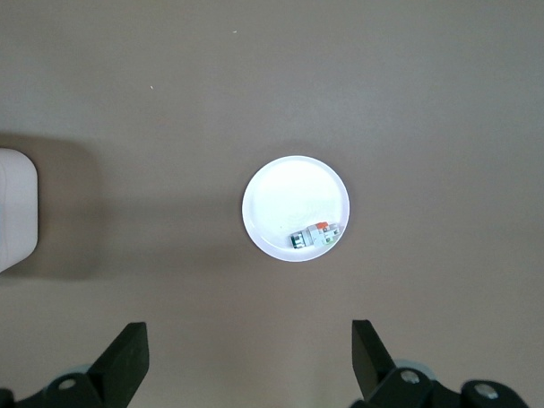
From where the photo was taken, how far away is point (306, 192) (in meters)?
0.607

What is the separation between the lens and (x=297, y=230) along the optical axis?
61.7cm

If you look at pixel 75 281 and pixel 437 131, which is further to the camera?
pixel 75 281

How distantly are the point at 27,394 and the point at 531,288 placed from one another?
38.46 inches

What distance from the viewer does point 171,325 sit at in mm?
647

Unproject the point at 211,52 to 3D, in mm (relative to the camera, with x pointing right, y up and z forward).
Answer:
(-100, 253, 576)

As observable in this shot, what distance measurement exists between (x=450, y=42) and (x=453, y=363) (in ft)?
1.919

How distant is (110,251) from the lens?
2.057 feet

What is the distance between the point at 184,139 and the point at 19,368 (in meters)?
0.543

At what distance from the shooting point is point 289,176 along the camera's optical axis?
0.602 meters

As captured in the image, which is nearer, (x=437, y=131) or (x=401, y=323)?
(x=437, y=131)

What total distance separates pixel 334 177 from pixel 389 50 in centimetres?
23.0

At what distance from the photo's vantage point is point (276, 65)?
0.579 meters

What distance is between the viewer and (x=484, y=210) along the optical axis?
2.020ft

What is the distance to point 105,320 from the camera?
25.47 inches

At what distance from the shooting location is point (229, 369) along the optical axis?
66.1cm

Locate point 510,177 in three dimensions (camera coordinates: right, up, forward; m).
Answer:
(0.422, 0.046, 0.607)

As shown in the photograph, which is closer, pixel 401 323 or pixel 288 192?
pixel 288 192

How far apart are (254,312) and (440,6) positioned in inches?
24.32

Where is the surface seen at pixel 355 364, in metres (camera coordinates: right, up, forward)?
(0.034, -0.066, 0.143)

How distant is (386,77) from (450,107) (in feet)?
0.400
